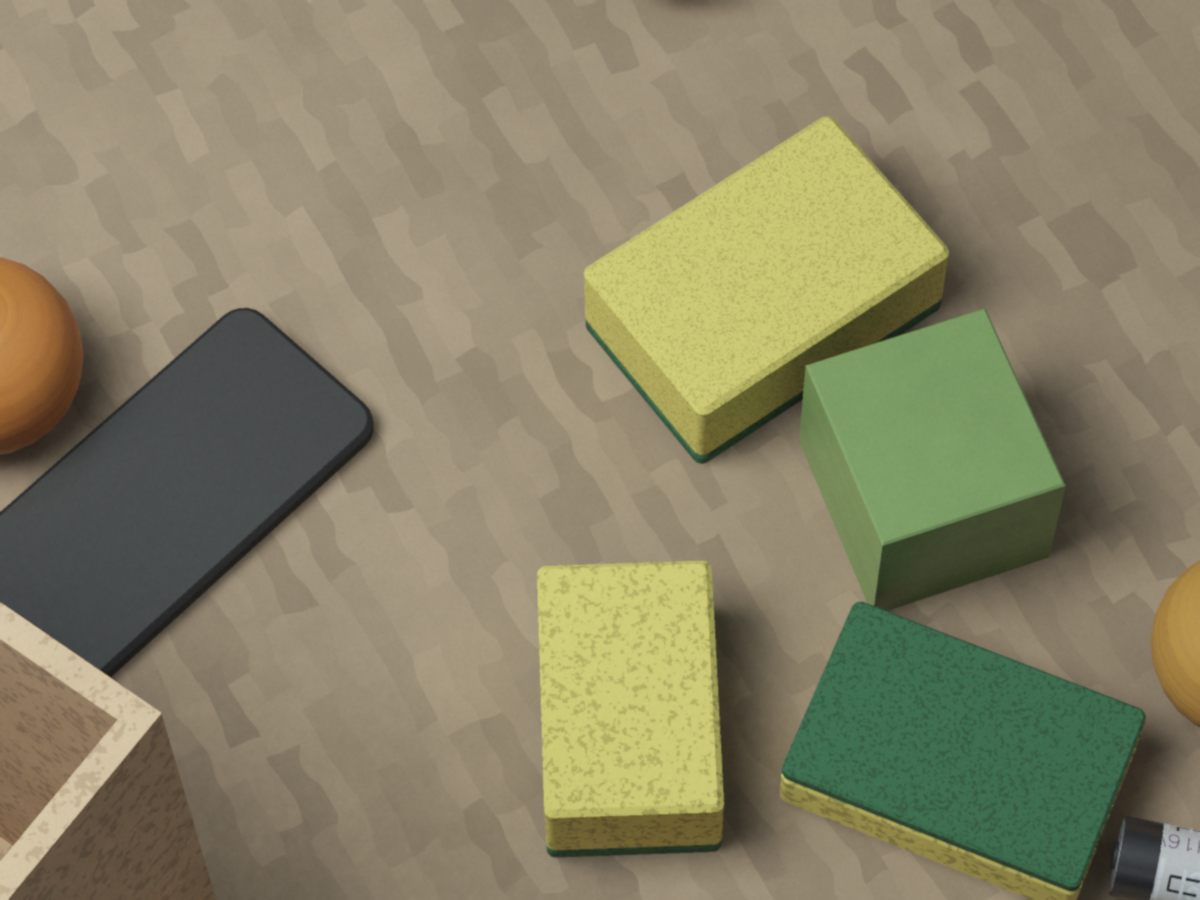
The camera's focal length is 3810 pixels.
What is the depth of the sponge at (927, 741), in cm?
120.6
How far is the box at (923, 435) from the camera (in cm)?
128.0
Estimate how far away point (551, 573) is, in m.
1.227
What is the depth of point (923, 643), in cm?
122.9
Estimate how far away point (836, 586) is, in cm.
126.7
